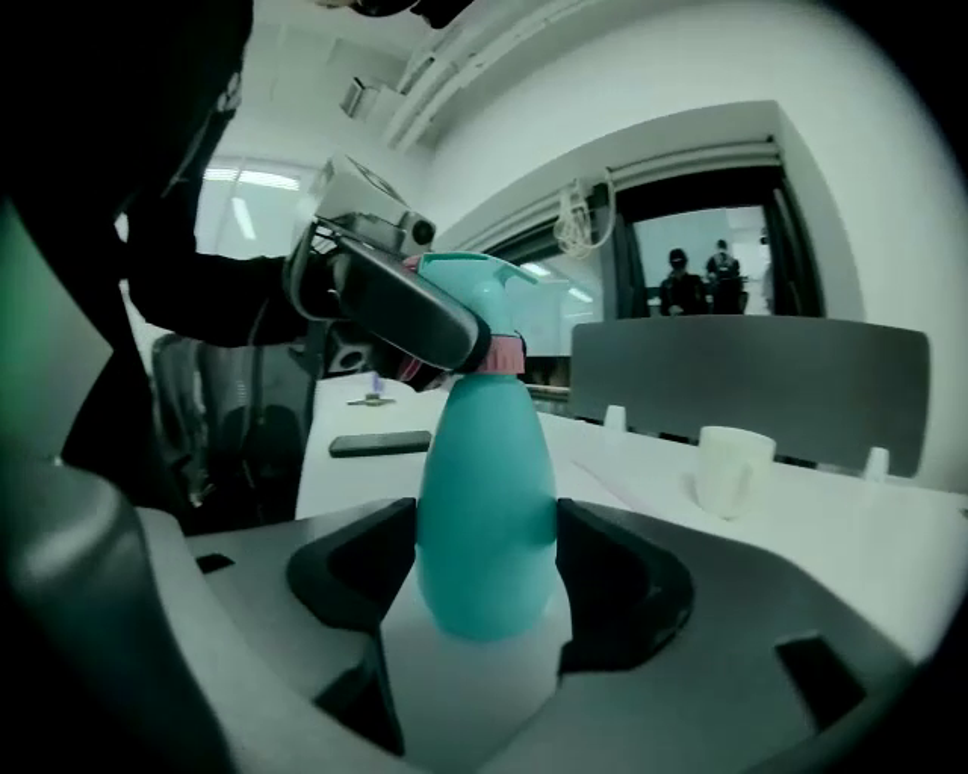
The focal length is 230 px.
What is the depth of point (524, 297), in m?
1.618
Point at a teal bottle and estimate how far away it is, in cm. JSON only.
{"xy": [484, 501], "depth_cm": 7.4}
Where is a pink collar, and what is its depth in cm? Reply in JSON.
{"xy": [510, 352], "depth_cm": 9.2}
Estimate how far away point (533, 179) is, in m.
0.796
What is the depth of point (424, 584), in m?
0.079
